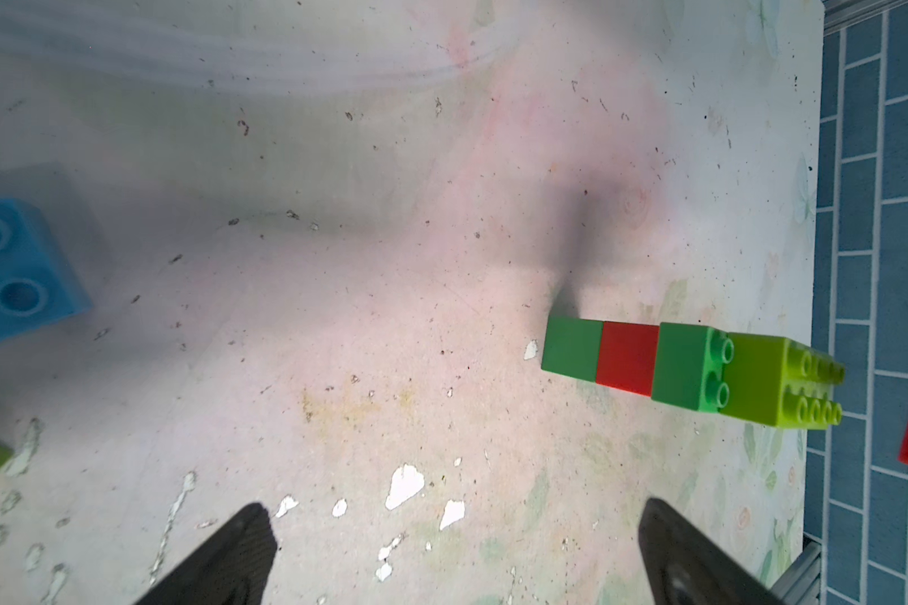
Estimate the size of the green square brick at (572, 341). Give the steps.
Real span ~ 3.0 cm
Edge pixels: (568, 375), (575, 319)
Apparent span = sqrt((575 - 568)**2 + (375 - 319)**2) = 56 px
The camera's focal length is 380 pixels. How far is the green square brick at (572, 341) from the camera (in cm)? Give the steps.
Depth = focal length * real span / apparent span = 380 * 3.0 / 56 = 20.4 cm
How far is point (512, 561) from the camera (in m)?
0.224
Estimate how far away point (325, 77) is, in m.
0.159
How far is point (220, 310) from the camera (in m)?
0.141
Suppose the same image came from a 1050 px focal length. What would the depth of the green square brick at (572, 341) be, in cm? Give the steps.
Depth = focal length * real span / apparent span = 1050 * 3.0 / 56 = 56.2 cm
